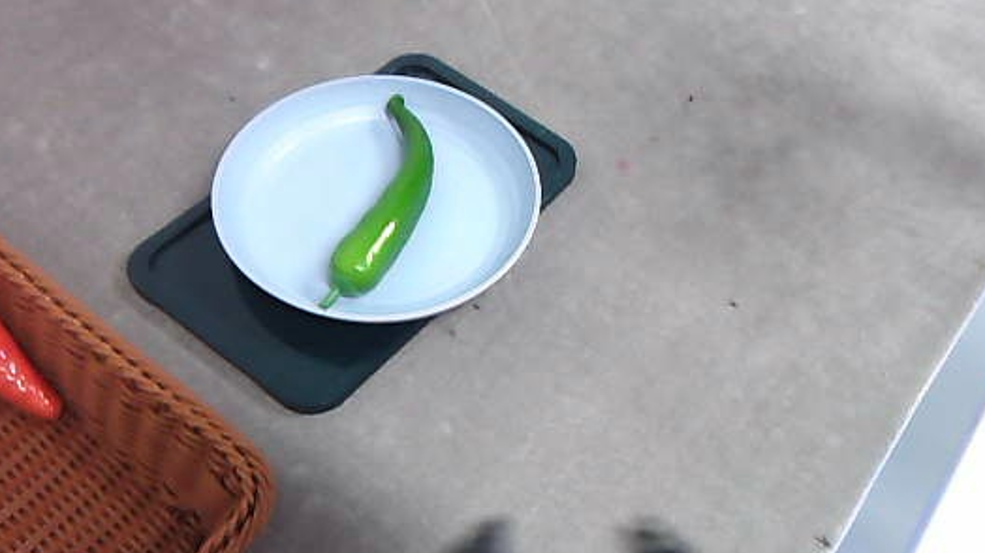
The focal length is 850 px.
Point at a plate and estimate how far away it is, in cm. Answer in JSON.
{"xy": [314, 160], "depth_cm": 57.4}
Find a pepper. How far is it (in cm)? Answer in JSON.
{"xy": [369, 251], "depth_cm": 51.4}
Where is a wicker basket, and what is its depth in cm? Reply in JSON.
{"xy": [96, 518], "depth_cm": 43.5}
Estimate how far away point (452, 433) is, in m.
0.49
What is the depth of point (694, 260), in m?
0.57
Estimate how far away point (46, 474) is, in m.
0.44
